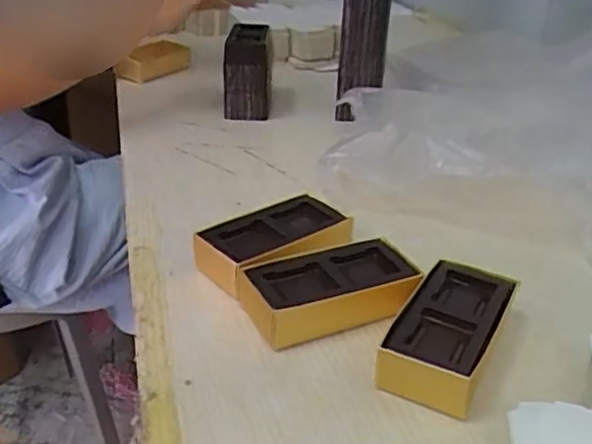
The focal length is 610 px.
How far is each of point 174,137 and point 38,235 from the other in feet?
0.846

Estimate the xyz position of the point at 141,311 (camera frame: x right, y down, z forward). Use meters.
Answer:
(-0.107, 0.062, 0.425)

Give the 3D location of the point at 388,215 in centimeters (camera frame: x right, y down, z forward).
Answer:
(8.6, -0.6, 57.0)

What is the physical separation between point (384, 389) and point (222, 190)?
0.972 feet

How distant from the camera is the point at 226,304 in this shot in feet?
1.415

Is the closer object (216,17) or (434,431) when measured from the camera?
(434,431)

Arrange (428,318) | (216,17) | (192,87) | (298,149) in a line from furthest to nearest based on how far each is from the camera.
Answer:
(216,17) > (192,87) > (298,149) > (428,318)

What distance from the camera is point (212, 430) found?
0.335m

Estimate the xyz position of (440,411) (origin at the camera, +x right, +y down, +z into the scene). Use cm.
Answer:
(8.2, 10.8, 34.9)

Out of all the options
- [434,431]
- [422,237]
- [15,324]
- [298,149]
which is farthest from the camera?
[15,324]

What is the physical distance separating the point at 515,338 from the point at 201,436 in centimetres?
21.6

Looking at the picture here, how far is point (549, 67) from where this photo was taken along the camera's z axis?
1.882 ft

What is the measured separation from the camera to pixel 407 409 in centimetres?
35.5

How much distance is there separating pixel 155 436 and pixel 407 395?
144 millimetres

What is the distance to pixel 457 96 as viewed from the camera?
653mm

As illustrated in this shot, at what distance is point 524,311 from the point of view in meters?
0.435

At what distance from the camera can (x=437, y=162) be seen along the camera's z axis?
50.1 cm

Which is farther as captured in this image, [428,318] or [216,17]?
[216,17]

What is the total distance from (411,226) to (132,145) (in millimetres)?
317

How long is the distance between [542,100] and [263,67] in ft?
1.021

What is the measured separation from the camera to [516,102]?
0.585 m

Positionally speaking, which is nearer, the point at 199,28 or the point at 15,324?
the point at 15,324

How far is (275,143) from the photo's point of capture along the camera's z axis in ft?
2.225
